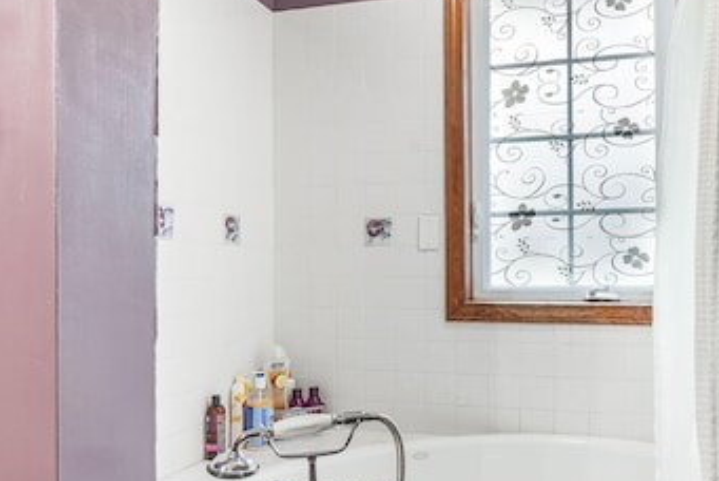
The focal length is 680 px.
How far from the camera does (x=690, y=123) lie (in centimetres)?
122

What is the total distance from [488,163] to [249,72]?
0.83 meters

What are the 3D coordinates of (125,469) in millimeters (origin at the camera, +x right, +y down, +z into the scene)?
(-325, 322, 969)

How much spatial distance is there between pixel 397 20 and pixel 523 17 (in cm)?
42

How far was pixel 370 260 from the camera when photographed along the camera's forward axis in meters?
2.31

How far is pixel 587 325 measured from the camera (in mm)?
2050

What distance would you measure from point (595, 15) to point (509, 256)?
2.71ft

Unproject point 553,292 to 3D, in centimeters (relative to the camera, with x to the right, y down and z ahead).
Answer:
(64, 17, 219)

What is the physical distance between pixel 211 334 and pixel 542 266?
3.51 feet

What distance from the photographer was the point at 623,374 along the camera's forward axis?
1993 millimetres

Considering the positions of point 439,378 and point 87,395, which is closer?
point 87,395

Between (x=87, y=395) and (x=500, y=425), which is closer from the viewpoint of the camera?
(x=87, y=395)

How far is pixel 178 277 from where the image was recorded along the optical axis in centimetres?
192

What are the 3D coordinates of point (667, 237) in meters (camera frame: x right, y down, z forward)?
(0.60, -0.01, 1.29)

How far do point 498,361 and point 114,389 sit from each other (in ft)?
4.69

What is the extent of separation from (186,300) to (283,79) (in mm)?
927

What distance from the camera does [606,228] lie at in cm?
215

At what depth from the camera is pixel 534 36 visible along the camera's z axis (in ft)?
7.57

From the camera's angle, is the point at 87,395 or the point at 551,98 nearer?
the point at 87,395

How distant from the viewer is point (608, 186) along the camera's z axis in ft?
7.11

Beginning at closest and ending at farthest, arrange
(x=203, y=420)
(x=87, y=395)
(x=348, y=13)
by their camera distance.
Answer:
(x=87, y=395), (x=203, y=420), (x=348, y=13)

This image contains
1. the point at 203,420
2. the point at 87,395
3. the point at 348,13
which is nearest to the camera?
the point at 87,395

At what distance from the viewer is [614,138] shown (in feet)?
7.13
